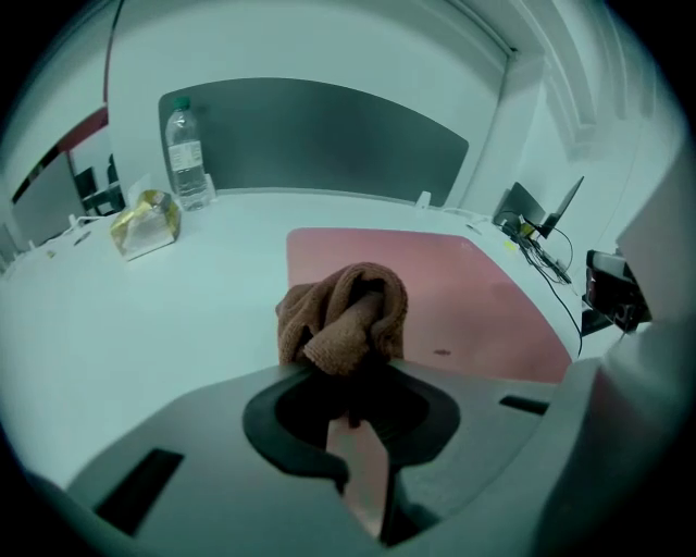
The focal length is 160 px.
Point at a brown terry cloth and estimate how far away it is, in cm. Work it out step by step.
Pixel: (342, 322)
Edges: (327, 277), (357, 369)
Size in the image = sqrt((357 - 327)^2 + (369 - 277)^2) = 97 px
Actual size ≈ 5.3 cm
Depth = focal length * actual size / size in the image = 160 * 5.3 / 97 = 8.7 cm
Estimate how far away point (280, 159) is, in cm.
28.9
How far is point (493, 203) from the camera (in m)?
0.643
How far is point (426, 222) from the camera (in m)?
0.391
